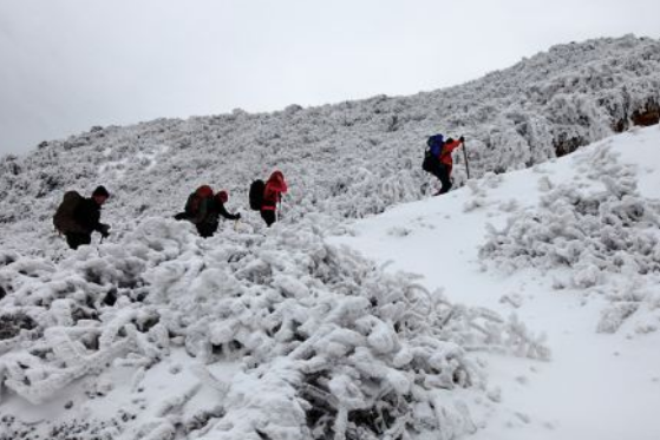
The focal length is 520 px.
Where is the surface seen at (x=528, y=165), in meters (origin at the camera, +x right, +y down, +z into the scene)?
(6.53, -1.79, 17.01)

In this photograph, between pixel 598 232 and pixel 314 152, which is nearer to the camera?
pixel 598 232

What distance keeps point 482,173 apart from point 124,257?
1331cm

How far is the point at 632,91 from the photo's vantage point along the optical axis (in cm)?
1833

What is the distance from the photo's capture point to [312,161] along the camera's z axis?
22.8 m

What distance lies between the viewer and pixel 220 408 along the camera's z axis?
379cm

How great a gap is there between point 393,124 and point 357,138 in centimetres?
230

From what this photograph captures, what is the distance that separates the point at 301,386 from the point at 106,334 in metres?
1.87

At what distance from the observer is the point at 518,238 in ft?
28.8

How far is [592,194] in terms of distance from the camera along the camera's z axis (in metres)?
9.08

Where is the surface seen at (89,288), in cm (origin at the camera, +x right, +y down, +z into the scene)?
(-238, 68, 517)

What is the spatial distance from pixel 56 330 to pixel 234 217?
675 centimetres

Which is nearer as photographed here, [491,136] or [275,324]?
[275,324]

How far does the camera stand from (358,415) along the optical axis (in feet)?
12.5

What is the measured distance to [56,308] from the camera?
4.71m

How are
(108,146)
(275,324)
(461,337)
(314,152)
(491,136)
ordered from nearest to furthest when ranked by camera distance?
(275,324)
(461,337)
(491,136)
(314,152)
(108,146)

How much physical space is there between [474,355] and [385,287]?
42.6 inches

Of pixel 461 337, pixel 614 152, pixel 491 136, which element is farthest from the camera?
pixel 491 136

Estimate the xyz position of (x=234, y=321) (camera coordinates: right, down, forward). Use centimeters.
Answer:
(-82, 87, 449)

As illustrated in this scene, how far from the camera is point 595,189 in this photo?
32.0ft

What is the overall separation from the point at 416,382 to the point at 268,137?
2377cm

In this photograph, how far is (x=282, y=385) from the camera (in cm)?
361

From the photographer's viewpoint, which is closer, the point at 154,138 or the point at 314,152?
the point at 314,152
